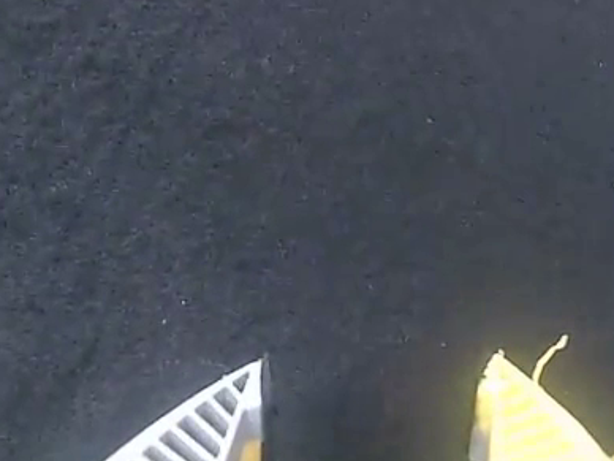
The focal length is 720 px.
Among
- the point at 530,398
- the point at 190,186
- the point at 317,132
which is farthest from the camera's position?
the point at 317,132

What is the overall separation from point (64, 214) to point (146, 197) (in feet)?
0.07

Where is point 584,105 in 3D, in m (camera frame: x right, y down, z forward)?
(0.104, -0.047, 0.270)

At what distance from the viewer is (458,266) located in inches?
8.70

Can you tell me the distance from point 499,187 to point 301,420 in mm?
107

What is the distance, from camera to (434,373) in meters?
0.20

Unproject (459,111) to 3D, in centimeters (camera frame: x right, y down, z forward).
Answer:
(5.4, -4.1, 25.4)

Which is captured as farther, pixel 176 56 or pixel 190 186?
pixel 176 56

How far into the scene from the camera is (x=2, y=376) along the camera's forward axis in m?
0.17

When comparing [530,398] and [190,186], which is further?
[190,186]

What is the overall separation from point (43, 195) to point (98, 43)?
57mm

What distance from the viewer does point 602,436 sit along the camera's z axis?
20.2 centimetres

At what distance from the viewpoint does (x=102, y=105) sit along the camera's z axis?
22.0 centimetres

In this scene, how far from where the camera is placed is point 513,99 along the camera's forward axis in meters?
0.26

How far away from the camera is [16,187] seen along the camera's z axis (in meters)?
0.20

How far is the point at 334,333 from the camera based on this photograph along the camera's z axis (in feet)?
0.66

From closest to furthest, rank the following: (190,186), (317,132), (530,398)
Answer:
1. (530,398)
2. (190,186)
3. (317,132)

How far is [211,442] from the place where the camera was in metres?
0.11

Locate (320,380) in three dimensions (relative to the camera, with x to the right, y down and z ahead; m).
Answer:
(0.004, 0.041, 0.192)

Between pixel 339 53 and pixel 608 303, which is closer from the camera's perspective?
pixel 608 303

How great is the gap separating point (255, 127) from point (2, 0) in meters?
0.09

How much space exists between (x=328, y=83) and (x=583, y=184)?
0.313ft

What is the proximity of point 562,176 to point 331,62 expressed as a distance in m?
0.09
